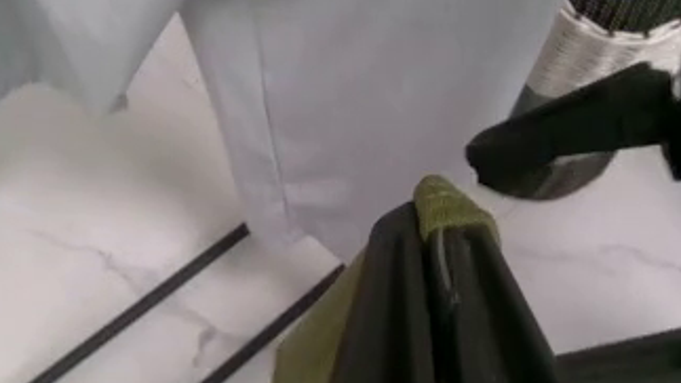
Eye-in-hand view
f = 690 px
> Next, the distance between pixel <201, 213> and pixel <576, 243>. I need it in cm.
57.8cm
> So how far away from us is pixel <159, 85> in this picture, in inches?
44.6in
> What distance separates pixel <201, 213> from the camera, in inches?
39.5in
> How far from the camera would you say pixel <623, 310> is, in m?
1.011m
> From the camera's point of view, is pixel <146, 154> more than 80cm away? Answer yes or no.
Yes
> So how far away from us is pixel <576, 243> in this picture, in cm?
106.7cm
